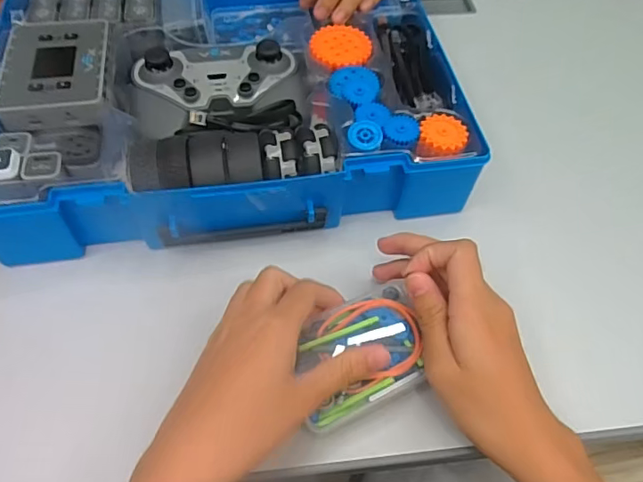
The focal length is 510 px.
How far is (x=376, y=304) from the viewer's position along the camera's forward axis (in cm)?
33.3

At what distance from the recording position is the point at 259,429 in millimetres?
242

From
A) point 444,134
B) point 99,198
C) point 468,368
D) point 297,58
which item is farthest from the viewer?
point 297,58

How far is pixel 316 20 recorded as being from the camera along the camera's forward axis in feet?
1.457

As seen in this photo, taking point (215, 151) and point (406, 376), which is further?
point (215, 151)

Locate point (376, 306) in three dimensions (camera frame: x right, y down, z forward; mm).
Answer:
(36, 43, 333)

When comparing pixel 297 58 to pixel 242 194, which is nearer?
pixel 242 194

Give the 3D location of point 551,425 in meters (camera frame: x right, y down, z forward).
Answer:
(0.129, 0.104, 0.284)

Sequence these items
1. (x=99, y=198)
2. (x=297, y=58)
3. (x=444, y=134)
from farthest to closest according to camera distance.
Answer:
(x=297, y=58), (x=444, y=134), (x=99, y=198)

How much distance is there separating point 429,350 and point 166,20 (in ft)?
1.158

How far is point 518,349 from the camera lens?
11.60 inches

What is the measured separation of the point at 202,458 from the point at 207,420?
0.016 meters

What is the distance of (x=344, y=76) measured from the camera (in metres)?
0.400

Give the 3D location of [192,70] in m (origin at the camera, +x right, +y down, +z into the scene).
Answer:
(-0.107, -0.141, 0.419)

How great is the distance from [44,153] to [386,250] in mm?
244

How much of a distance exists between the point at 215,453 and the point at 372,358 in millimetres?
100

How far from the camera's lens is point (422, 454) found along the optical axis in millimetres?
316

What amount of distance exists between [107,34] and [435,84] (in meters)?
0.271

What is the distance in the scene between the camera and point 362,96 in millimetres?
386

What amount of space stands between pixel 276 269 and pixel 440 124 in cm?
16.4

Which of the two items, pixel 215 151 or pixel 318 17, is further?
pixel 318 17

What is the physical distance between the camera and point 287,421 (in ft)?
0.823

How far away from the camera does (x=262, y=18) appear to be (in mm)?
498
